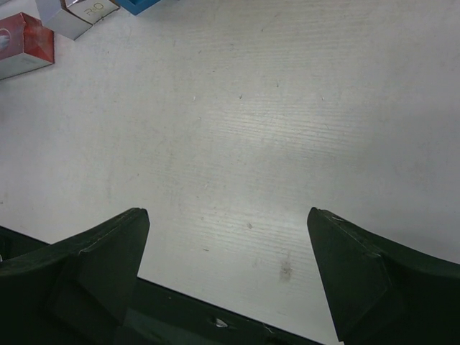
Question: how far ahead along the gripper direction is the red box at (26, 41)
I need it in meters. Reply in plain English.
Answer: The along-axis distance from the fingertips to the red box at (26, 41) works out to 0.278 meters.

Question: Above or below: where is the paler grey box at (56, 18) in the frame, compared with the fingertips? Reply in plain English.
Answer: The paler grey box at (56, 18) appears above the fingertips in the frame.

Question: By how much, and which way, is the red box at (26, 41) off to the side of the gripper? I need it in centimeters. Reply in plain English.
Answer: For the fingers to line up with the red box at (26, 41), the hand should shift 25.7 centimeters to the left.

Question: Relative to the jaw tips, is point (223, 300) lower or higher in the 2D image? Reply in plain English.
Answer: Point (223, 300) is lower in the 2D image.

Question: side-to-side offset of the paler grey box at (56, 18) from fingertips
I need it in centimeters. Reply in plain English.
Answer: The side-to-side move that centers the gripper on the paler grey box at (56, 18) is 20.3 centimeters to the left.

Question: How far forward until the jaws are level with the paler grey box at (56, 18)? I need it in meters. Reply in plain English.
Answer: Along the gripper's pointing direction, the paler grey box at (56, 18) lies ahead of the fingertips by 0.274 meters.

